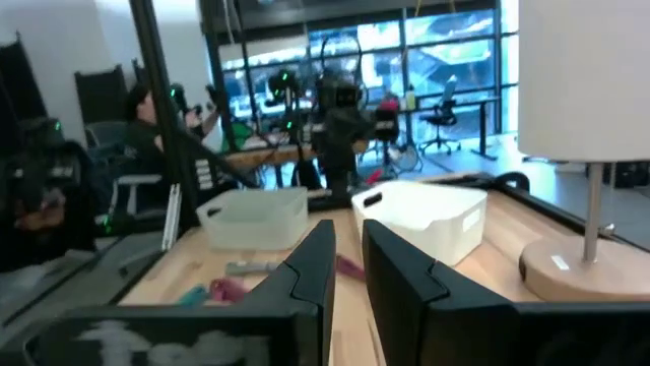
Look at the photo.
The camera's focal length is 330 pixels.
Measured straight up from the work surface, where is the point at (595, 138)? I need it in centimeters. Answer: roughly 19 centimetres
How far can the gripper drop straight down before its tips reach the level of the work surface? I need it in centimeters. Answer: roughly 22 centimetres
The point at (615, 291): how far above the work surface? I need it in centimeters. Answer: roughly 4 centimetres
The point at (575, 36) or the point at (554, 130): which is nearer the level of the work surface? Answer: the point at (554, 130)
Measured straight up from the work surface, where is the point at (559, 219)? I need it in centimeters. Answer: roughly 0 centimetres
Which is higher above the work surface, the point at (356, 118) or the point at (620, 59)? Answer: the point at (620, 59)
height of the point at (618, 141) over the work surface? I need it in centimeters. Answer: roughly 19 centimetres
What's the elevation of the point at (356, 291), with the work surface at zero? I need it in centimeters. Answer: roughly 0 centimetres
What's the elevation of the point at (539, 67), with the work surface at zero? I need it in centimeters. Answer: roughly 26 centimetres
